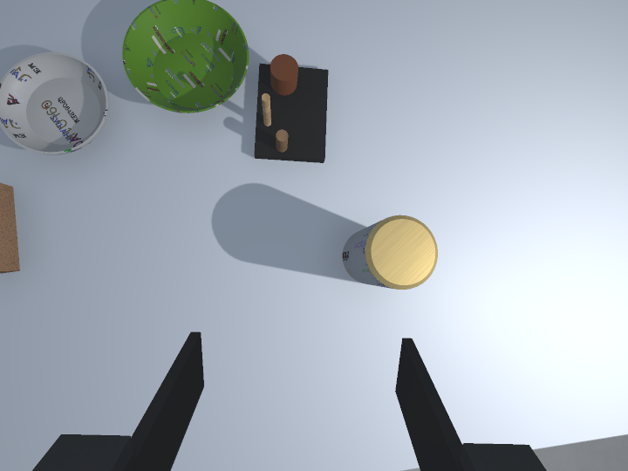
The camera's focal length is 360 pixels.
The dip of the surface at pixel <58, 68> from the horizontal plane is 44°.
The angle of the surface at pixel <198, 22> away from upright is 30°.
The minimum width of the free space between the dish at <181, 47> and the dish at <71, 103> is 3cm.
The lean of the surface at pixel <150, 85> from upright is 31°.
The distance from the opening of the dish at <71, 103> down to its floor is 2cm.
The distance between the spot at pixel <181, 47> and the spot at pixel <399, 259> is 36cm.
